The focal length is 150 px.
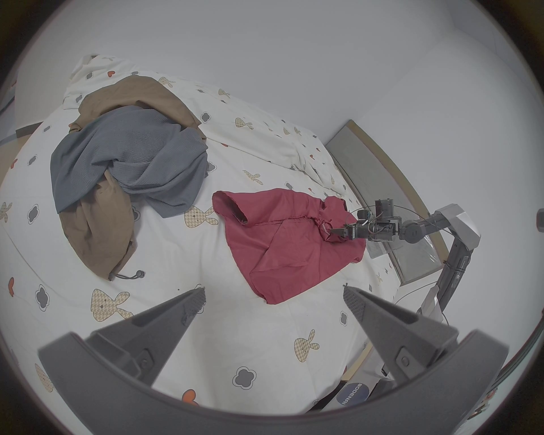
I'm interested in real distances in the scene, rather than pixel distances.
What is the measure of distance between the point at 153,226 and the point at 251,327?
284 mm

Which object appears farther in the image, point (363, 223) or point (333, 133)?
point (333, 133)

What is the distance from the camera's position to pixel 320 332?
1.047ft

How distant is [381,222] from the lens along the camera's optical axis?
0.372m

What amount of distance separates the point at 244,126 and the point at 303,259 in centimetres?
56.5

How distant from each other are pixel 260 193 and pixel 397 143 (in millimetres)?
1409

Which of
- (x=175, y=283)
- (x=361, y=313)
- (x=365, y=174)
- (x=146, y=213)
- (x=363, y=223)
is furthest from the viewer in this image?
(x=365, y=174)

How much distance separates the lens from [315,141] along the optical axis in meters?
1.072

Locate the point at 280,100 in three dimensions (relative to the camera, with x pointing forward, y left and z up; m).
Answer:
(0.872, -0.058, 0.840)

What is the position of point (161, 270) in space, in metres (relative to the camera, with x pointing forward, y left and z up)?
(0.219, 0.200, -0.095)

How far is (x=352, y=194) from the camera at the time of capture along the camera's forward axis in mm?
1099

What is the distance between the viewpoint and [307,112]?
1017 millimetres

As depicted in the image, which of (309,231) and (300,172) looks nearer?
(309,231)

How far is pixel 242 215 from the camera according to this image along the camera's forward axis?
0.373m

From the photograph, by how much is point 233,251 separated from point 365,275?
2.022ft

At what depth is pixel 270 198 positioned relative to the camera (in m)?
0.402

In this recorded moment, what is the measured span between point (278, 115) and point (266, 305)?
1193 millimetres

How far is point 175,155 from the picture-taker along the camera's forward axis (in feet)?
0.769

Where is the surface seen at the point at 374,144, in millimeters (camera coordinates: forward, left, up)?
(1062, -916, 657)

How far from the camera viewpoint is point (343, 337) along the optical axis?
34.3 cm

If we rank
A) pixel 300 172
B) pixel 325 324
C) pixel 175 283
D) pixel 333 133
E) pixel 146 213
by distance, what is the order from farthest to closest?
pixel 333 133 → pixel 300 172 → pixel 325 324 → pixel 146 213 → pixel 175 283

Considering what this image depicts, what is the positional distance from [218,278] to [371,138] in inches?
64.91

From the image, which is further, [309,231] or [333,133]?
[333,133]
